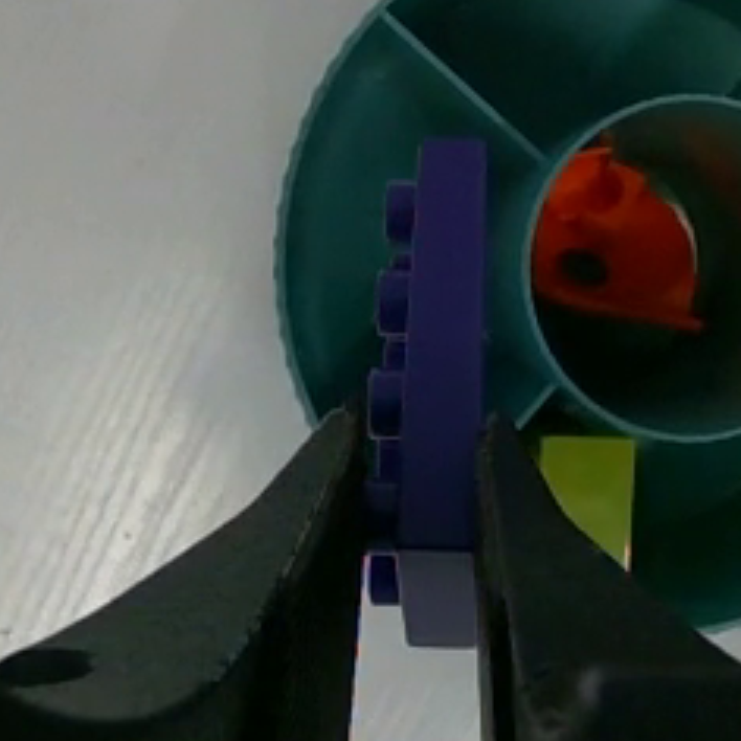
- From this vantage point, how far off is the orange-red lego located at (610, 243)? Tell me briefly.
- The distance from the camera to the orange-red lego located at (610, 243) is 0.293 m.
- the flat purple lego located at (431, 350) how wide
Tell me briefly.
- To grasp the flat purple lego located at (431, 350), the gripper must open about 0.014 m.
- Tell me the actual length of the flat purple lego located at (431, 350). Tell me briefly.
- The estimate for the length of the flat purple lego located at (431, 350) is 0.069 m.
- How far away does the flat purple lego located at (431, 350) sit from the point where this was shot? Tell me briefly.
- The range from the camera to the flat purple lego located at (431, 350) is 0.154 m.
